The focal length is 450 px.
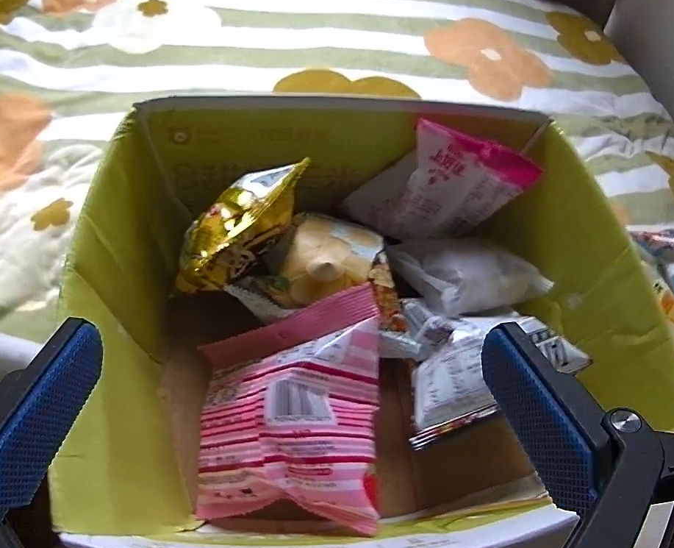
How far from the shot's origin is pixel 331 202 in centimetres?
34.6

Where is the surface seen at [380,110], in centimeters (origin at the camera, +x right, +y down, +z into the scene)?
(3.0, -10.5, 28.1)

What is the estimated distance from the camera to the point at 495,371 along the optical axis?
0.116 m

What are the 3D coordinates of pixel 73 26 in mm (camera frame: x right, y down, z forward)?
(-543, -495, 715)

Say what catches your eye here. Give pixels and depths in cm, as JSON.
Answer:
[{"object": "pale yellow packet", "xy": [331, 253], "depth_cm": 27.7}, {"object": "pink striped bag", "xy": [295, 407], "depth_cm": 22.3}, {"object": "gold foil packet", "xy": [239, 223], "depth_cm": 24.4}]

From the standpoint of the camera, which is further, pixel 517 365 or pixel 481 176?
pixel 481 176

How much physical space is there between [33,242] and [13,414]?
0.555 m

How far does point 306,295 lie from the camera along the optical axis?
26.5cm

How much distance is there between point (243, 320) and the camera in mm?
323

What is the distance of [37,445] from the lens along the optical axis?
0.244 ft

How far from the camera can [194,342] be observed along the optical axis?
310 mm

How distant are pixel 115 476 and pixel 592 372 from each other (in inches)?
11.62

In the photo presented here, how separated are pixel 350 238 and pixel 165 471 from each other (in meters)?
0.187

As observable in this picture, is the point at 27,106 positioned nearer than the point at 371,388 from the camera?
No

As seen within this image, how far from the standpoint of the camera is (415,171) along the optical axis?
11.87 inches

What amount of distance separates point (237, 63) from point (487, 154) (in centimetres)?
60.3

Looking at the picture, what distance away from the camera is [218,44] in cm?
76.0
